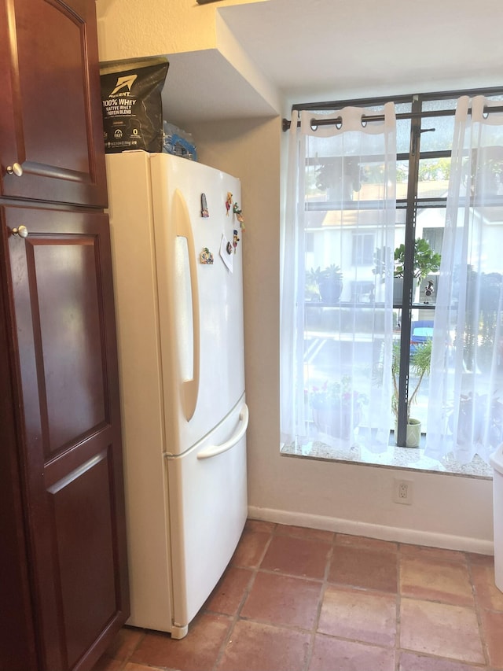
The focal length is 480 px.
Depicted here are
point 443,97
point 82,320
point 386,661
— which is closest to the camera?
point 82,320

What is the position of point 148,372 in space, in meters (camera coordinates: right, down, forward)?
(-0.35, 0.12, 1.61)

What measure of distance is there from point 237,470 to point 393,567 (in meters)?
0.82

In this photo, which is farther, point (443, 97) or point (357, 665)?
point (443, 97)

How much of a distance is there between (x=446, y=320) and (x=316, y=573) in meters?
1.25

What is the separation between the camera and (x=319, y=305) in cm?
226

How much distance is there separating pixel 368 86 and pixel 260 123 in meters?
0.49

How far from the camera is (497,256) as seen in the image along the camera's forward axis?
79.6 inches

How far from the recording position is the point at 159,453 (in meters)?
1.65

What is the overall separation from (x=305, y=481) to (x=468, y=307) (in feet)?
3.75

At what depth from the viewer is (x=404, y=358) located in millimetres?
2357

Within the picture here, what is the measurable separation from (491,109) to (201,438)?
1.73 metres

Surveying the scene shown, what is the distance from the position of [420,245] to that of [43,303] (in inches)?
66.8

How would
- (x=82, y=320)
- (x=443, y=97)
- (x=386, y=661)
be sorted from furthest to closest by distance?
(x=443, y=97), (x=386, y=661), (x=82, y=320)

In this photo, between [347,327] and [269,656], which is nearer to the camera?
[269,656]

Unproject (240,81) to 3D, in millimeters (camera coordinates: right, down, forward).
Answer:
(-40, -891, 1688)

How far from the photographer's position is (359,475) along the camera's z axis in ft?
7.71

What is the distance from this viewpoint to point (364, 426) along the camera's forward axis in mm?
2277

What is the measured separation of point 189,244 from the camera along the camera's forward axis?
1582 millimetres

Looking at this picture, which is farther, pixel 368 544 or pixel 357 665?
pixel 368 544

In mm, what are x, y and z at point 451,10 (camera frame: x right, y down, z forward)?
(592, -961, 1425)

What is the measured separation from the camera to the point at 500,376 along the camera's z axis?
2072 mm

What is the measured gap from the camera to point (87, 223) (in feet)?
4.67
